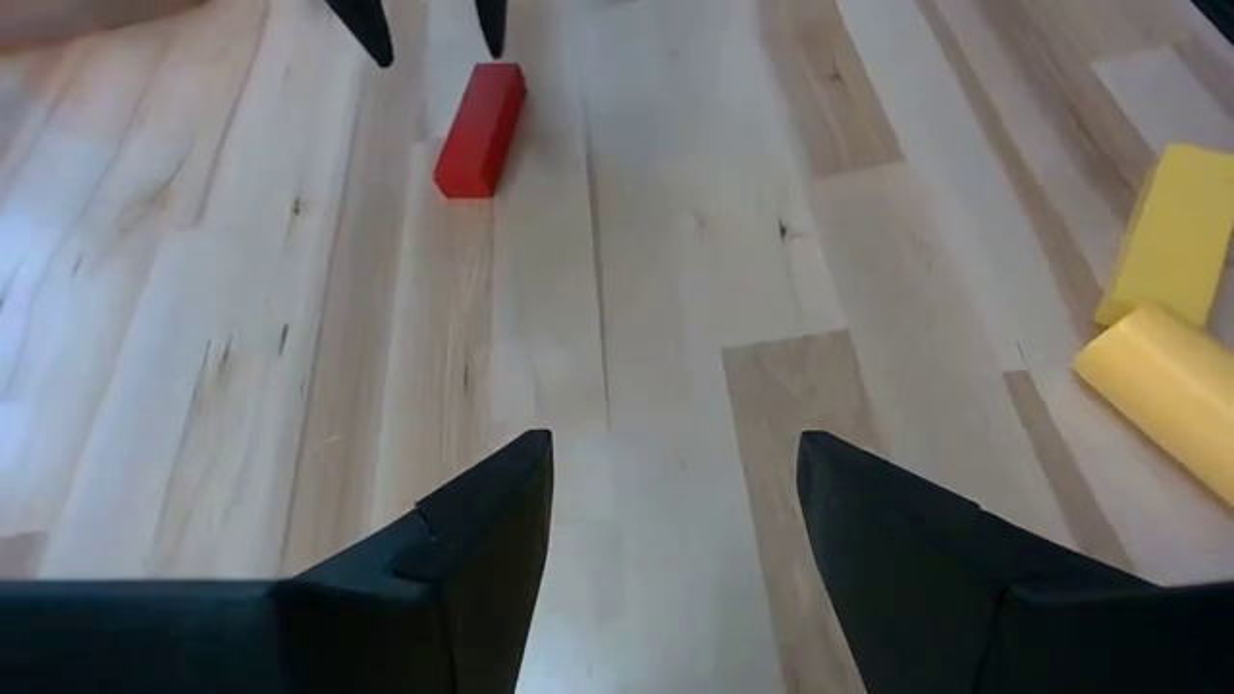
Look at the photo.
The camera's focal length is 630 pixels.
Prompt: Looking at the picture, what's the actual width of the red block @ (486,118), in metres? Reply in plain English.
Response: Probably around 0.027 meters.

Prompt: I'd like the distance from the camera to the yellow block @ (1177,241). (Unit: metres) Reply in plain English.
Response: 0.202 meters, roughly.

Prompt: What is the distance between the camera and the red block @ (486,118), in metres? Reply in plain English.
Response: I'd say 0.288 meters.

